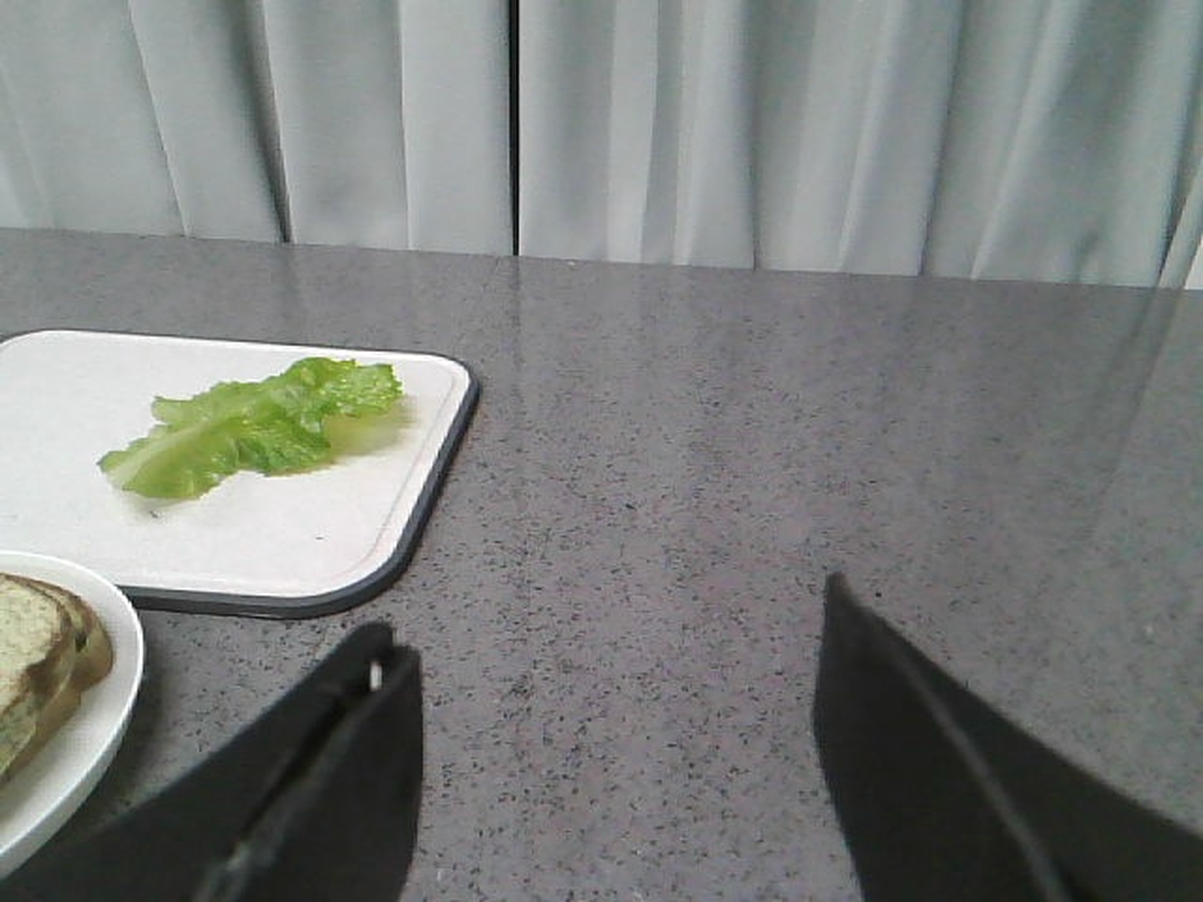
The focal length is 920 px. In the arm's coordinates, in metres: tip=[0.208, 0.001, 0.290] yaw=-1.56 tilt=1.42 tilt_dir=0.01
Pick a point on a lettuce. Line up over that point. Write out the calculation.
Lettuce: at (252, 429)
Going straight down, the gripper lands: below the picture
Offset right in the picture: about -0.186 m
Offset up in the picture: about 0.340 m
Picture right, in the arm's axes = (cos(yaw), sin(yaw)) = (cos(-1.56), sin(-1.56)) = (0.011, -1.000)
Picture up, in the arm's axes = (-sin(yaw), cos(yaw)) = (1.000, 0.011)
Move = offset right * picture right + offset up * picture up = -0.186 * (0.011, -1.000) + 0.340 * (1.000, 0.011) = (0.338, 0.190) m
Goal = tip + move = (0.208, 0.001) + (0.338, 0.190) = (0.546, 0.191) m
Distance to move = sqrt(0.338^2 + 0.190^2) = 0.388 m
Lined up before the move (within 0.02 m)? 0.388 >= 0.02, so no
